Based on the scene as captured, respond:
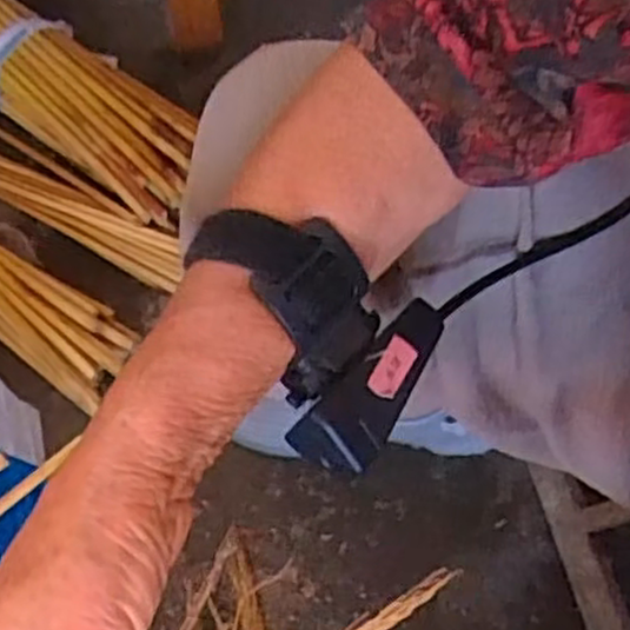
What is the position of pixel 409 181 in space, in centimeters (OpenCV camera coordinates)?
(3.2, -4.6, 31.3)

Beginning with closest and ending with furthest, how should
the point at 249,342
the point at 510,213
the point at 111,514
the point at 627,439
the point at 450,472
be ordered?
the point at 111,514 → the point at 249,342 → the point at 510,213 → the point at 627,439 → the point at 450,472

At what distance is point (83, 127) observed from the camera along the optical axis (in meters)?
0.791

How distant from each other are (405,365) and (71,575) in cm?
14.2

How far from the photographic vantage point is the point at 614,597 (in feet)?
2.173

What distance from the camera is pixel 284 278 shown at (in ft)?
0.964

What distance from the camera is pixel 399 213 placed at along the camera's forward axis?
1.037ft

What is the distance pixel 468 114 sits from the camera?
31.4cm

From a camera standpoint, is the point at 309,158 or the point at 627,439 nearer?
the point at 309,158

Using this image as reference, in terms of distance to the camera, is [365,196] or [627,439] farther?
[627,439]

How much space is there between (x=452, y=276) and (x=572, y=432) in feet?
0.413

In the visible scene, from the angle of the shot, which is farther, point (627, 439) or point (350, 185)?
point (627, 439)

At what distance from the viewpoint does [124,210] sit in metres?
0.773

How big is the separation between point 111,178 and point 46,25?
0.172 meters

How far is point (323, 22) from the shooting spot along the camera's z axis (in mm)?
972

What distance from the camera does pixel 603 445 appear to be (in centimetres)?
46.7

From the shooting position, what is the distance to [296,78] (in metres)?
0.380

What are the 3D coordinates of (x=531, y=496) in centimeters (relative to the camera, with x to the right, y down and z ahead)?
(16.8, 14.3, 70.8)

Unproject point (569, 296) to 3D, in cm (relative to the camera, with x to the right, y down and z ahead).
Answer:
(11.4, -0.8, 41.3)

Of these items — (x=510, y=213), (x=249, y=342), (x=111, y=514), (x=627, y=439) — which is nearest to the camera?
(x=111, y=514)

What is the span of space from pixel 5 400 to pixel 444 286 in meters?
0.316

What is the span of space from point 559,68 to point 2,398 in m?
0.414

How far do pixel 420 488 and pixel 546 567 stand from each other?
4.38 inches
